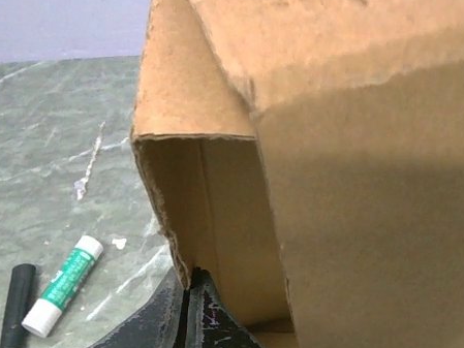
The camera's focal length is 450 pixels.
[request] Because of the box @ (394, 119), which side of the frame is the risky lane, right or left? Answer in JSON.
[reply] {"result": "right"}
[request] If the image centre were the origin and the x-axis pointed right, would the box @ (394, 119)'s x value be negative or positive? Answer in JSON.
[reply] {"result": "positive"}
